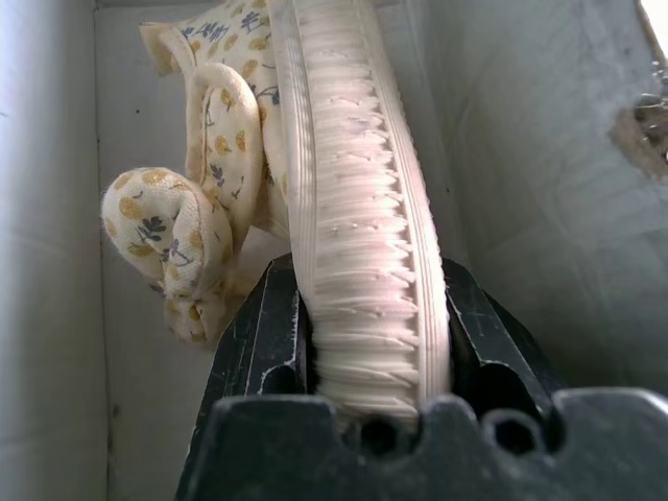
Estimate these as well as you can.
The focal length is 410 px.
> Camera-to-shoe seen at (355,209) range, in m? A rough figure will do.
0.06m
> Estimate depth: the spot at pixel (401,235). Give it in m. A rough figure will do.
0.06m
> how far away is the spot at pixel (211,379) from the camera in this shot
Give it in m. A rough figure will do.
0.06m
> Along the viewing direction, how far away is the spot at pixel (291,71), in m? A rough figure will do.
0.08m
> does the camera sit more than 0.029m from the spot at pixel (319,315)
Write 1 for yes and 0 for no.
1
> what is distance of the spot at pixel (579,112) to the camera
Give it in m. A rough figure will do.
0.07m
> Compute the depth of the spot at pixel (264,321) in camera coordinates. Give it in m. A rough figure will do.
0.06m
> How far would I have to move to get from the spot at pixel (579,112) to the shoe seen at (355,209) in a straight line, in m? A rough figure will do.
0.04m
